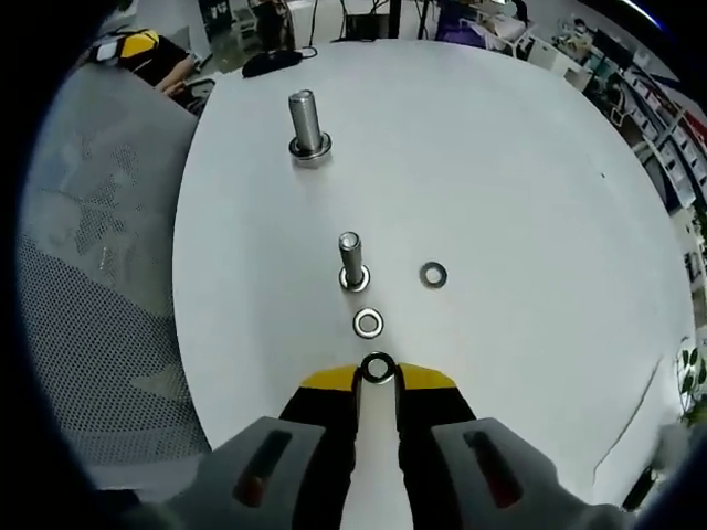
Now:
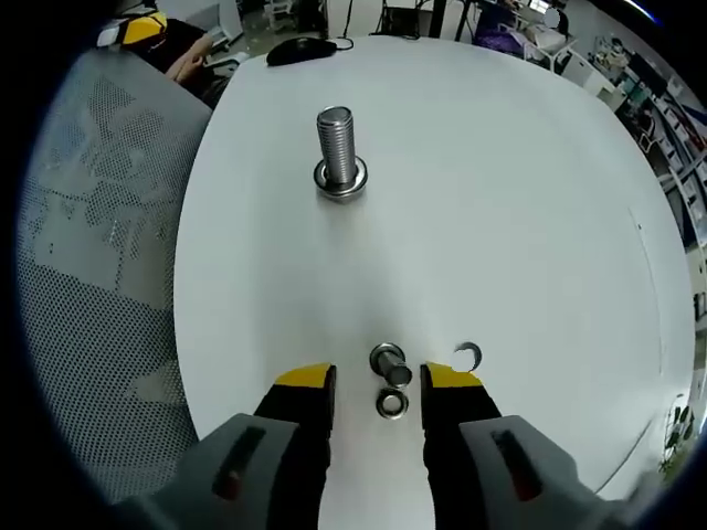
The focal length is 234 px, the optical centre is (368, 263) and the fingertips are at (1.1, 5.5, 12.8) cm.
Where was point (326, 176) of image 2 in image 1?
[298, 146]
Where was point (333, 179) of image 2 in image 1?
[303, 147]
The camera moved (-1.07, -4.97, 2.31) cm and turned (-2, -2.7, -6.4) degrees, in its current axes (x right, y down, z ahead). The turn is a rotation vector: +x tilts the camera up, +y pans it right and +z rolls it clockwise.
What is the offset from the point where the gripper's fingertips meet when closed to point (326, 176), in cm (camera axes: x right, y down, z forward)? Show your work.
Match in image 1: (298, 146)
Lens distortion: too large to triangulate
Depth by eye ≈ 14.9 cm
Right of the camera ≈ -2.9 cm
Down from the camera ≈ -5.9 cm
Offset = (right, down, depth) − fingertips = (-2.9, -5.9, 14.9) − (1.1, 5.5, 12.8) = (-4.0, -11.4, 2.1) cm
Is that point where the fingertips would close? no
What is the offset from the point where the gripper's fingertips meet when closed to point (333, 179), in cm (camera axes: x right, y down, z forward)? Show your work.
Match in image 1: (303, 147)
Lens distortion: too large to triangulate
Depth by eye ≈ 14.5 cm
Right of the camera ≈ -2.4 cm
Down from the camera ≈ -5.5 cm
Offset = (right, down, depth) − fingertips = (-2.4, -5.5, 14.5) − (1.1, 5.5, 12.8) = (-3.5, -11.0, 1.7) cm
Is that point where the fingertips would close? no
